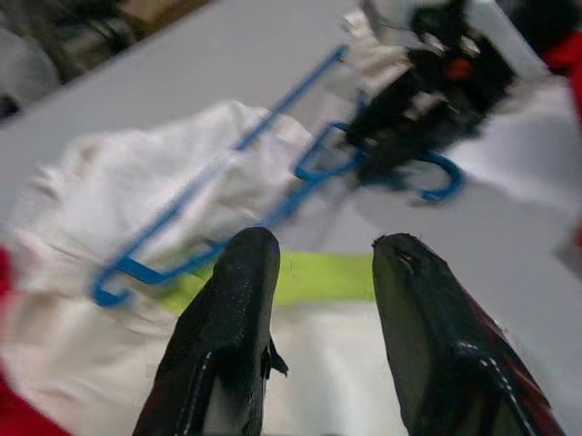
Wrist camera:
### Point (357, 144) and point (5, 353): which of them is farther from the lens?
point (357, 144)

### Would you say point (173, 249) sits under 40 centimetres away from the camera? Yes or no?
yes

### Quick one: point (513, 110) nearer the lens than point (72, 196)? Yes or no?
no

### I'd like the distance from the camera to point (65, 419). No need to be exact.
16 centimetres

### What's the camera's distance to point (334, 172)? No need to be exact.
28 centimetres

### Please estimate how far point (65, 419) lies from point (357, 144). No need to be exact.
24 centimetres

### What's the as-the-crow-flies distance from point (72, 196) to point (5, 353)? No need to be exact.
9 centimetres

